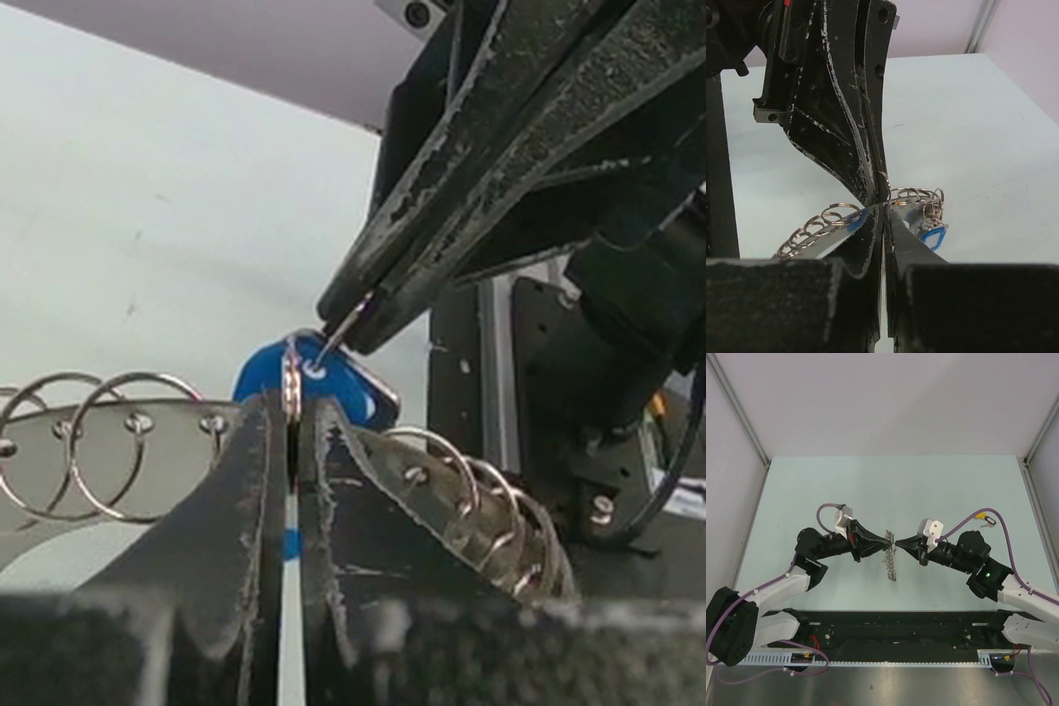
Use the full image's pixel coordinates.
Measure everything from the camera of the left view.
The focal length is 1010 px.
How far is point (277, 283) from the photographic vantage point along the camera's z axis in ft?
1.884

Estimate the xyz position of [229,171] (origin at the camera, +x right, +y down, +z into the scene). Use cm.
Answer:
(-8.0, -11.6, 63.7)

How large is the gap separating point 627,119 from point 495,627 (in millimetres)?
174

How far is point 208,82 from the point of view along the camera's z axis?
71.2cm

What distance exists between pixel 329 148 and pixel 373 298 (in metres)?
0.555

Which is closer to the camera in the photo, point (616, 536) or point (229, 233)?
point (616, 536)

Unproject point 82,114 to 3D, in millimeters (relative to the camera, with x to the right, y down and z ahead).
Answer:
(-172, -151, 625)

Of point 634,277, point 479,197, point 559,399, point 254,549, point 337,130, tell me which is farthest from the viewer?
point 337,130

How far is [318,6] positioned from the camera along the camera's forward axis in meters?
0.753

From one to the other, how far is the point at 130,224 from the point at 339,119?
29.8 cm

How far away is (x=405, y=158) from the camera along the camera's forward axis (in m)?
0.204

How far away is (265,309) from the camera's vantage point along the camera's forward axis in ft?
1.815

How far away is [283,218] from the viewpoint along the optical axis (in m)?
0.622

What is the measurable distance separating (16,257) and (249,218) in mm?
150

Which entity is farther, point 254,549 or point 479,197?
point 479,197

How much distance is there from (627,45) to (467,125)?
2.9cm

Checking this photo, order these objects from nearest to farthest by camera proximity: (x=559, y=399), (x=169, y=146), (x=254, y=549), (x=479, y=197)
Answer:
(x=254, y=549)
(x=479, y=197)
(x=559, y=399)
(x=169, y=146)

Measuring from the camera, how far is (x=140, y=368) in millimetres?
487

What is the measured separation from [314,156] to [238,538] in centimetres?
61.5

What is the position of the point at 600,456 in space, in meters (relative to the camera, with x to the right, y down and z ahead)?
(0.130, 0.054, 0.544)

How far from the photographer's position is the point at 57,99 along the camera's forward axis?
2.067ft

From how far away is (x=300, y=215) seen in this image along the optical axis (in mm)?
631

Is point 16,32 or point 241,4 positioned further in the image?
point 241,4
